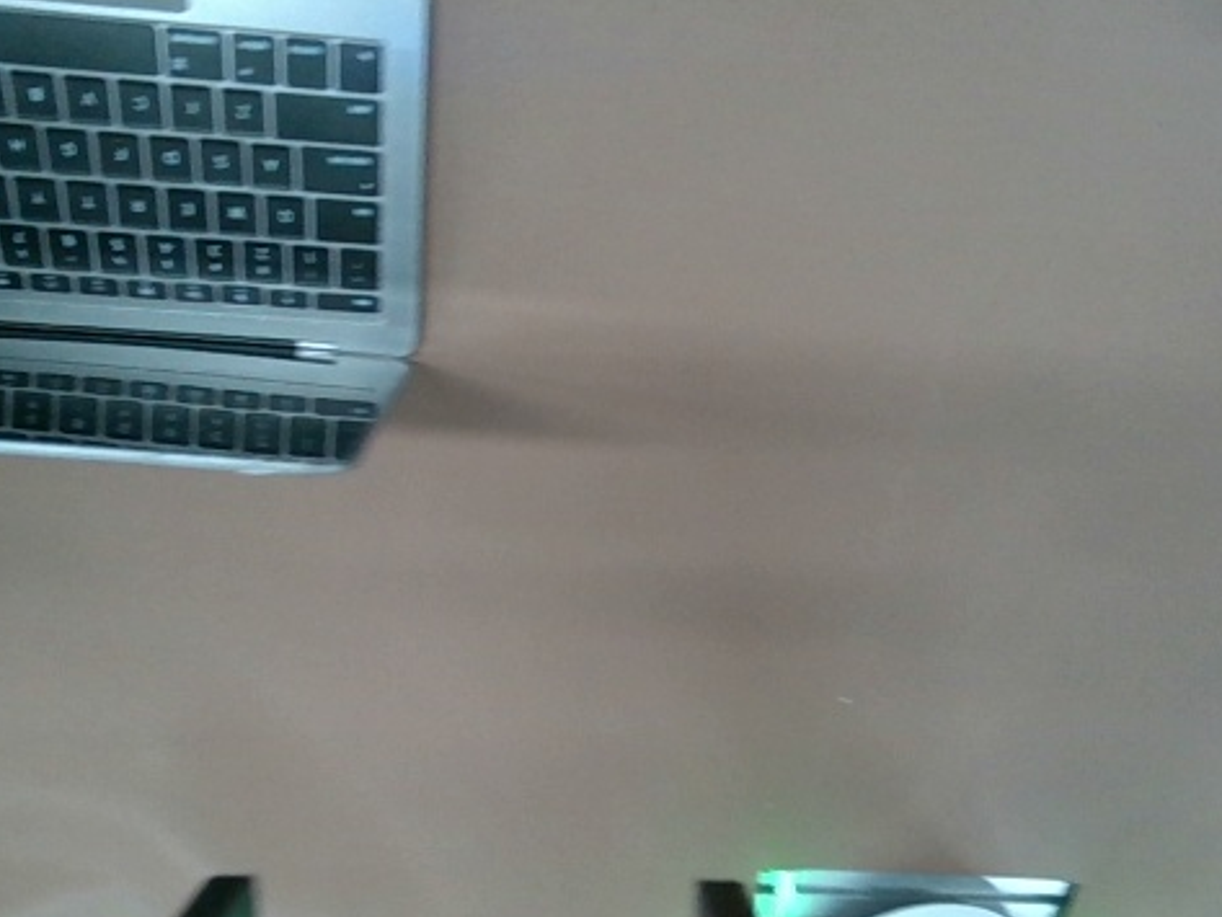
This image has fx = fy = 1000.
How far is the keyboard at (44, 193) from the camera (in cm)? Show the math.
Actual size ≈ 10.1 cm
Edge pixels: (36, 289), (60, 16)
Size in pixels = √((60 - 36)² + (289 - 16)²) = 274 px
Distance = focal length · actual size / size in pixels = 1000 · 10.1 / 274 = 36.9 cm
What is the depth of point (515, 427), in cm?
44.5
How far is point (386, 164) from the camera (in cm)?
38.4
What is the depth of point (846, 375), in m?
0.442
